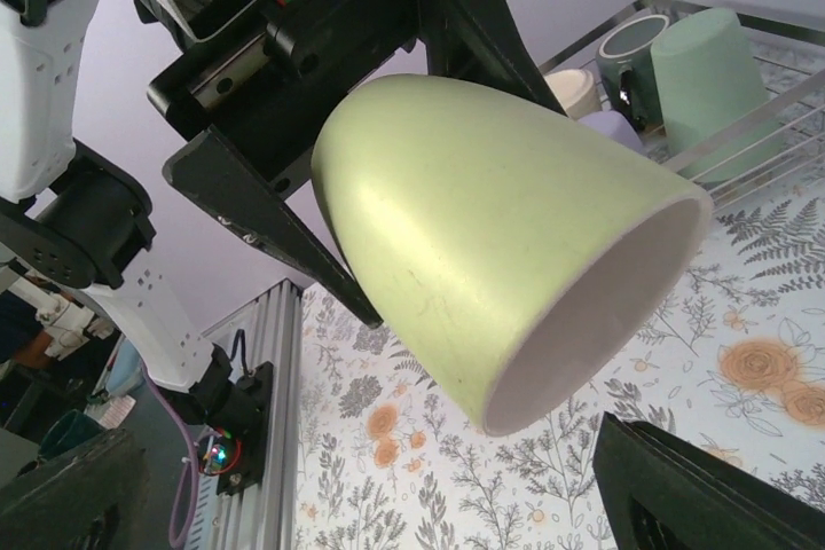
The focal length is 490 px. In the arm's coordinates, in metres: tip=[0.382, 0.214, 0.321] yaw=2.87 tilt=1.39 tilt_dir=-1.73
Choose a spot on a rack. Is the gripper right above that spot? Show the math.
Rack: at (800, 86)
Where the gripper would land: below the image
Gap right in the image: about 0.248 m
Gap up in the image: about 0.324 m
Image right, in the arm's axes = (cos(yaw), sin(yaw)) = (cos(2.87), sin(2.87)) = (-0.963, 0.268)
Image up, in the arm's axes = (-sin(yaw), cos(yaw)) = (-0.268, -0.963)
Move = gap right * image right + gap up * image up = 0.248 * (-0.963, 0.268) + 0.324 * (-0.268, -0.963) = (-0.326, -0.246) m
Goal = tip + move = (0.382, 0.214) + (-0.326, -0.246) = (0.056, -0.032) m
Length of the move = sqrt((-0.326)^2 + (-0.246)^2) = 0.408 m
Lined up (within 0.02 m)? 0.408 >= 0.02, so no
